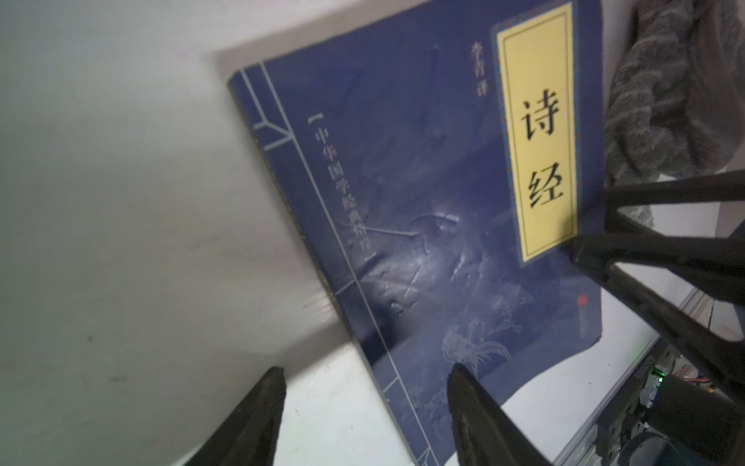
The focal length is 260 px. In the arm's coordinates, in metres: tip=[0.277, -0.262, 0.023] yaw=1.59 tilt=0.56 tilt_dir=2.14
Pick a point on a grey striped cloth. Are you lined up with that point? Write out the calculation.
Grey striped cloth: at (664, 101)
Spot straight below the gripper: (350, 351)
Gap right in the picture ≈ 0.213 m
Gap up in the picture ≈ 0.111 m
Picture right, in the arm's axes = (cos(yaw), sin(yaw)) = (cos(1.59), sin(1.59)) = (-0.019, 1.000)
Picture up, in the arm's axes = (-sin(yaw), cos(yaw)) = (-1.000, -0.019)
Move = gap right · picture right + gap up · picture up = 0.213 · (-0.019, 1.000) + 0.111 · (-1.000, -0.019) = (-0.115, 0.211) m
Target = tip + move = (0.277, -0.262) + (-0.115, 0.211) = (0.162, -0.051) m
Distance to move = √((-0.115)² + 0.211²) = 0.240 m
Lined up (within 0.02 m)? 0.240 ≥ 0.02, so no
